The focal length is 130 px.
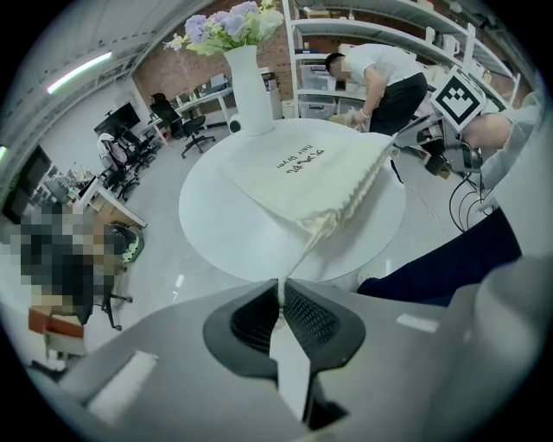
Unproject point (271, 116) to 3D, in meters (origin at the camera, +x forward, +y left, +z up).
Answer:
(0.335, 0.025, 0.303)

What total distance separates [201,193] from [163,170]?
2576mm

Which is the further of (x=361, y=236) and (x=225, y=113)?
(x=225, y=113)

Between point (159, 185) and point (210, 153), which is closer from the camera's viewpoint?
point (210, 153)

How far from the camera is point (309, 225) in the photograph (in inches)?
6.00

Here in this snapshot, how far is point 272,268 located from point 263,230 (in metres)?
0.053

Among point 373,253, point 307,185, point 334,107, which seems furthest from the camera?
point 334,107

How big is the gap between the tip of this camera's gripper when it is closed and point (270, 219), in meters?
0.089

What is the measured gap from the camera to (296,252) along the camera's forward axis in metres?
0.149

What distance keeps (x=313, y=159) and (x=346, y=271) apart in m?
0.205

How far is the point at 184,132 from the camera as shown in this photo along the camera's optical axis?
149.9cm

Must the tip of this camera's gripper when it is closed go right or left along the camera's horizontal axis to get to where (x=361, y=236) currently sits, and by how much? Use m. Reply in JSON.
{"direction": "right", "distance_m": 0.098}

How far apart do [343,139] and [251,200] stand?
267 millimetres

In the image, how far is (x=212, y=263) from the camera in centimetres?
15.8

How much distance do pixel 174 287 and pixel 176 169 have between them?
1.813 m

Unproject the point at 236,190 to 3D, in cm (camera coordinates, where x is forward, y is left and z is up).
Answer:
(22.6, 7.9, 4.8)

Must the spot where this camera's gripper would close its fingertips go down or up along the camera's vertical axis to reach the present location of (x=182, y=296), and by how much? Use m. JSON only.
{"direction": "down", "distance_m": 0.509}

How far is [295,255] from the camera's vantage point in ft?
0.485

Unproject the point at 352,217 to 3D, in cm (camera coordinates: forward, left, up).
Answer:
(16.7, -10.1, -0.2)

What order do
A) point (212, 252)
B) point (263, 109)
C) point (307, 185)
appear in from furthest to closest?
point (263, 109), point (307, 185), point (212, 252)

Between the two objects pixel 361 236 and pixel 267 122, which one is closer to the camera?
pixel 361 236

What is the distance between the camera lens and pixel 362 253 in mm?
142

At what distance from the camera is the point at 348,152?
0.702ft

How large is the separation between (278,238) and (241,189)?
118 millimetres

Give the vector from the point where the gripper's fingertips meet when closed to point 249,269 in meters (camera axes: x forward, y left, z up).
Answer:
(0.038, 0.045, -0.011)

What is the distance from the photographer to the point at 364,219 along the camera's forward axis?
0.165 metres

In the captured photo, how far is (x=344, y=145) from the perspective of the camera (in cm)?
24.5
